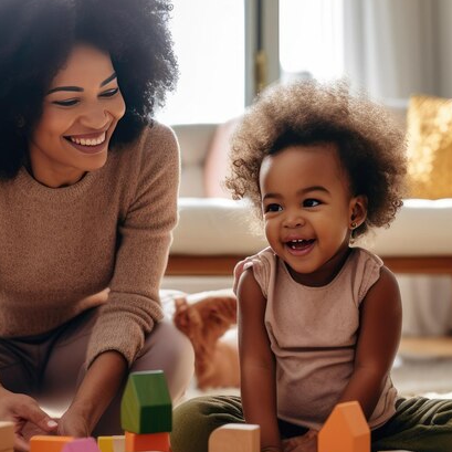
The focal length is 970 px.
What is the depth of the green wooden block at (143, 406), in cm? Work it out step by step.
Opposite edges: (146, 371), (146, 434)
Physical size ≈ 6.1 cm
Apparent size = 434 − 371 = 63 px
Depth = focal length × physical size ÷ apparent size = 970 × 6.1 ÷ 63 = 93.9 cm
